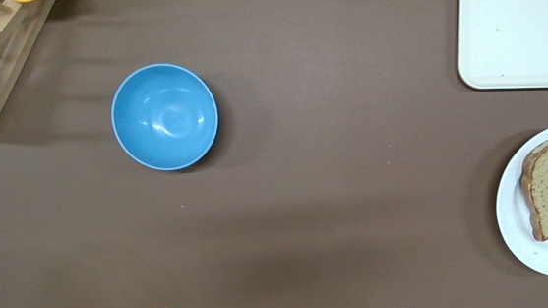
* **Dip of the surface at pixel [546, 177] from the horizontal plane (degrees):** 9°
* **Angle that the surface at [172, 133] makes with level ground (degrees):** 4°
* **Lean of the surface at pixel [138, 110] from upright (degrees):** 49°
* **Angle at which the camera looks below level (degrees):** 85°
